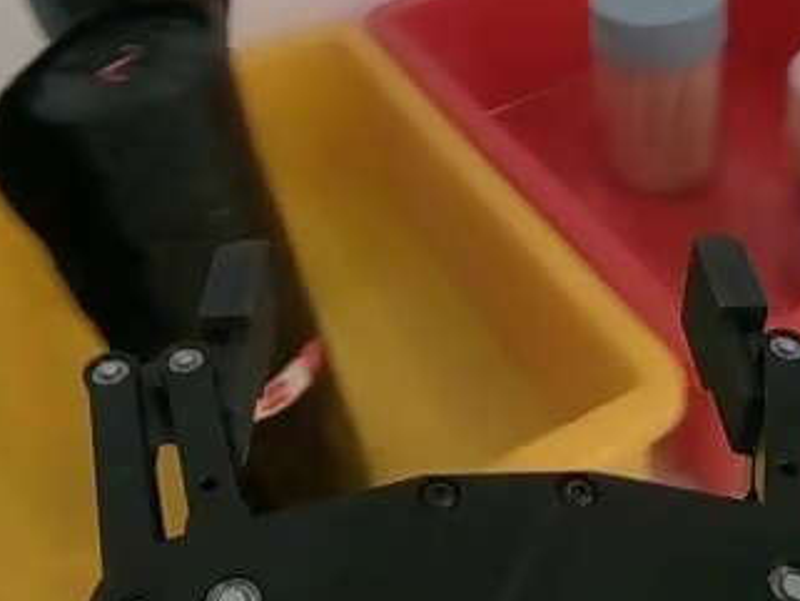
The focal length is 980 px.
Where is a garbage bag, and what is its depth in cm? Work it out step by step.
Location: (148, 178)
Edge pixels: (40, 240), (264, 181)
Span in pixels = sqrt((264 - 40)^2 + (240 - 181)^2) = 232 px
Physical span ≈ 5.1 cm
Distance from the camera = focal length * physical span / span in pixels = 980 * 5.1 / 232 = 21.5 cm
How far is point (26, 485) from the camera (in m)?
0.313
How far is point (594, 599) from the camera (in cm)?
10.8
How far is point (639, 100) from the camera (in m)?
0.369
